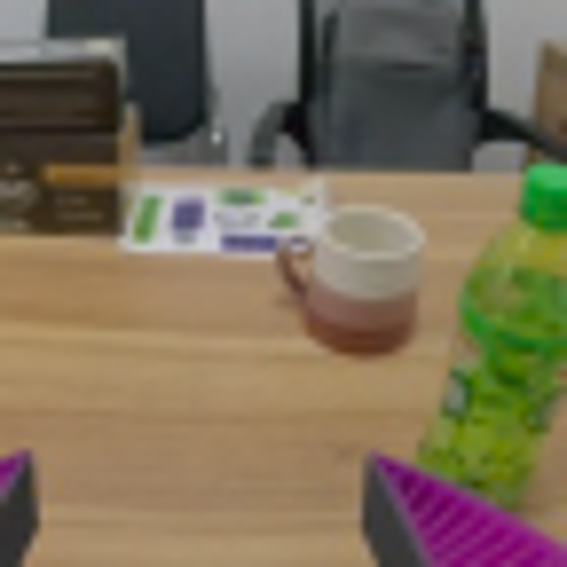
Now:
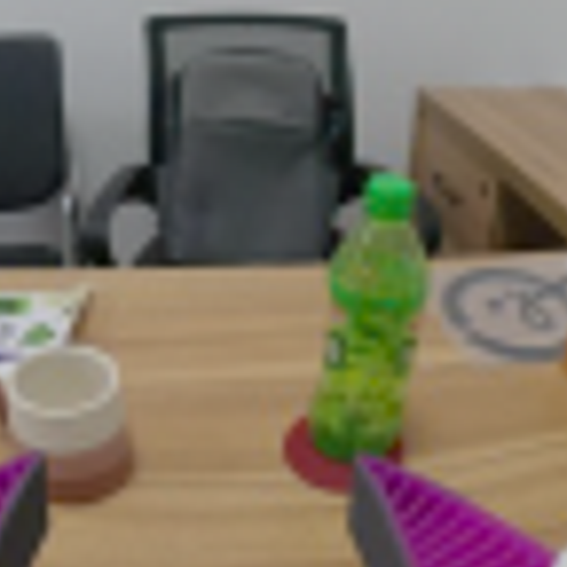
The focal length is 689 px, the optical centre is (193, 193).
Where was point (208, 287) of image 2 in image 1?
[421, 188]
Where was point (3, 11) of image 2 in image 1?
out of view
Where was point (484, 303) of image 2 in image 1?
out of view
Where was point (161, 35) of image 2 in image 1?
out of view
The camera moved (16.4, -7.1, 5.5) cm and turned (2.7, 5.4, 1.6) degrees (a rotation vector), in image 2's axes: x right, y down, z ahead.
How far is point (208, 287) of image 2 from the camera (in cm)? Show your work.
Same point in image 1: (421, 188)
Lens distortion: too large to triangulate
Depth by eye ~ 69.0 cm
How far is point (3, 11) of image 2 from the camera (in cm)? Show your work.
Same point in image 1: out of view, so can't triangulate
Depth by eye ~ 167.3 cm
